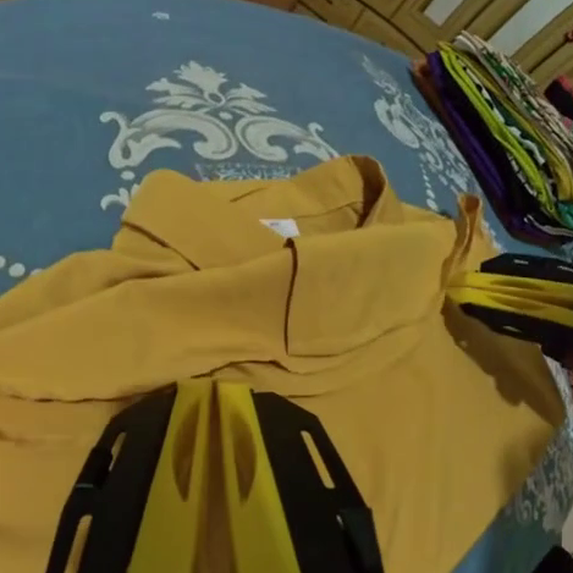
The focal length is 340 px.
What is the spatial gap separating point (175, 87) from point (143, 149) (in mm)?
129

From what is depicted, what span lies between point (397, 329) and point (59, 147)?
0.383 metres

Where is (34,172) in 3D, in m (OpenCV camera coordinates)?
(-0.222, -0.124, 0.264)

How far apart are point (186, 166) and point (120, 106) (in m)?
0.114

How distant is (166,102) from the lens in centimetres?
37.5

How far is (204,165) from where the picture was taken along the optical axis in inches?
13.91

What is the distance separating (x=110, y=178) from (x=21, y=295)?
14.8cm

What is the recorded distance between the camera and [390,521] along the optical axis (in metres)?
0.259

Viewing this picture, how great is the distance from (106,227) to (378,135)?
1.511 feet

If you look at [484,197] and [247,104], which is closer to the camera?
[247,104]

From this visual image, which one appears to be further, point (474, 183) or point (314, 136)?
point (474, 183)

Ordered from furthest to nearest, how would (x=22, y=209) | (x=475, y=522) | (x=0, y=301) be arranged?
(x=475, y=522)
(x=22, y=209)
(x=0, y=301)

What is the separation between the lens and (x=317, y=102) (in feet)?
1.695

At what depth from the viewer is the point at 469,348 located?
404 millimetres

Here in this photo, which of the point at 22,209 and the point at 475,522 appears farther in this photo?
the point at 475,522

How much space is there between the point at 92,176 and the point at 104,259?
0.393 feet

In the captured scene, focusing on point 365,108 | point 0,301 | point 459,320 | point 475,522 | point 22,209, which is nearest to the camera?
point 0,301

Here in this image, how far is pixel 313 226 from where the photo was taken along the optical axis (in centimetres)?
35.1

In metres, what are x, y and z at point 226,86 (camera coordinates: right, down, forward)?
(-0.066, -0.277, 0.437)

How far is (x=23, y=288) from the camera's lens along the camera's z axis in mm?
198

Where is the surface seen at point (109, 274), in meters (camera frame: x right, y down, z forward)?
(-0.122, -0.014, 0.222)

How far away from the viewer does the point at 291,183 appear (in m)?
0.374

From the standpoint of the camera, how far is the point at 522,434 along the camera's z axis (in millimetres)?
402
